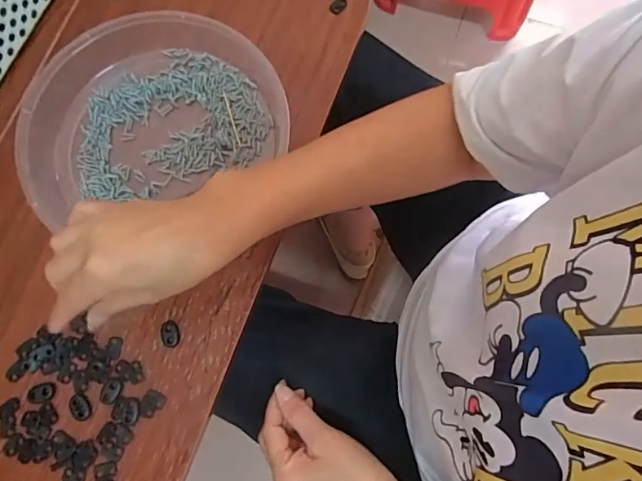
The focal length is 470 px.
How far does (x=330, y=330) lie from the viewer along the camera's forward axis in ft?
1.632

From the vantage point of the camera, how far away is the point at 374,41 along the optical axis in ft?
1.775

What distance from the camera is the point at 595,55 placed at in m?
0.237

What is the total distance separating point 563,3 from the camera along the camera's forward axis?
1330mm

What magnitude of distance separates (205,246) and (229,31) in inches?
9.36

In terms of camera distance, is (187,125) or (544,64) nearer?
(544,64)

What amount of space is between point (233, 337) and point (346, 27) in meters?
0.325

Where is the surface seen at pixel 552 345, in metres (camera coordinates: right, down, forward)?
(0.120, 0.054, 0.241)

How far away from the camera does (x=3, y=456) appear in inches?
15.02

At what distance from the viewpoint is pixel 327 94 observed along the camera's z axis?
0.466m

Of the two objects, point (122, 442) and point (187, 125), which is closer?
point (122, 442)

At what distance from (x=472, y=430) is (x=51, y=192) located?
0.392 metres

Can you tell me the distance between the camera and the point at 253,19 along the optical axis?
494mm

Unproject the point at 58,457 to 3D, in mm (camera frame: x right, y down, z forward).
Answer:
(-215, 178, 383)

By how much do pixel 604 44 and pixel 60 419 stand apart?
1.527 feet

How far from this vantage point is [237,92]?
0.450 meters

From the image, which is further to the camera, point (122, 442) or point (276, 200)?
point (122, 442)

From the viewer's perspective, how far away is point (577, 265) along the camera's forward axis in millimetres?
237

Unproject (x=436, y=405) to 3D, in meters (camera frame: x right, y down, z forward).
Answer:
(0.087, 0.124, 0.349)

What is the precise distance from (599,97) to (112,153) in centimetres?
39.4

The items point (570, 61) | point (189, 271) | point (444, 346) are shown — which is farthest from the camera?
point (444, 346)

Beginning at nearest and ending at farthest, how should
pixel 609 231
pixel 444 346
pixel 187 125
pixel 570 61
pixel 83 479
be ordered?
pixel 609 231 → pixel 570 61 → pixel 444 346 → pixel 83 479 → pixel 187 125

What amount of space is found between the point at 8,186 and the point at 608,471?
0.519 m
